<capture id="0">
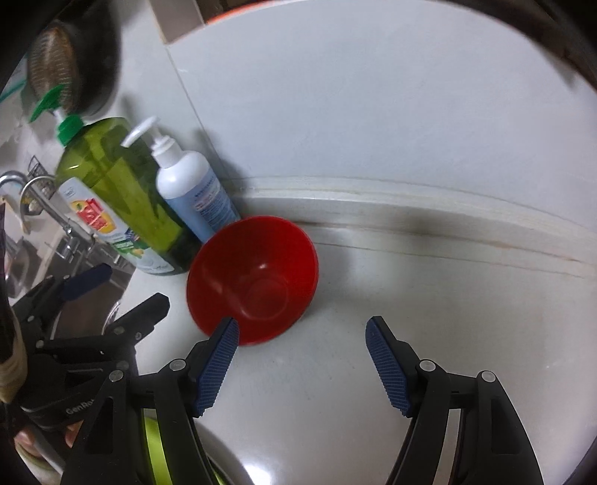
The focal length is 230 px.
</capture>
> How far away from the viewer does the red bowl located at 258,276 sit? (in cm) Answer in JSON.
{"result_cm": 22.6}
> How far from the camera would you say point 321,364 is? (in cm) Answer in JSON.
{"result_cm": 18.2}
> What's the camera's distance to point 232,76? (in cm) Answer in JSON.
{"result_cm": 13.8}
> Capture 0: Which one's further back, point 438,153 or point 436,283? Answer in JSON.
{"result": "point 436,283"}
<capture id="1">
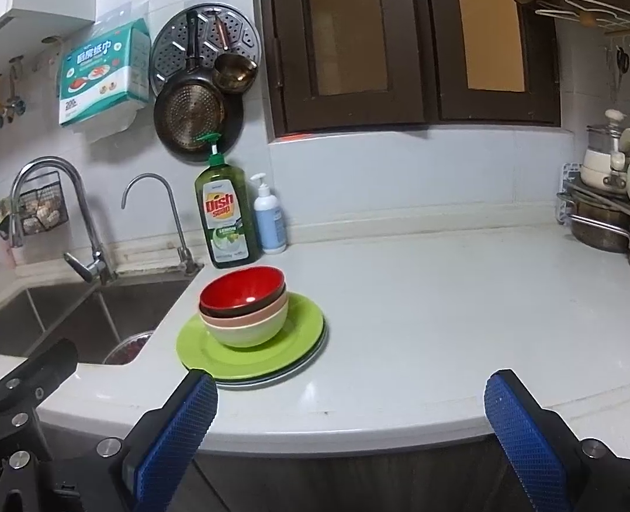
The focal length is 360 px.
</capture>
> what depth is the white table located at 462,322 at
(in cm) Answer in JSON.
{"result_cm": 45.6}
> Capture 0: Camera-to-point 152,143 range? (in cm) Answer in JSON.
{"result_cm": 15.1}
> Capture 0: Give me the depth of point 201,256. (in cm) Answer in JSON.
{"result_cm": 19.7}
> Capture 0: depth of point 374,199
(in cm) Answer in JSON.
{"result_cm": 21.5}
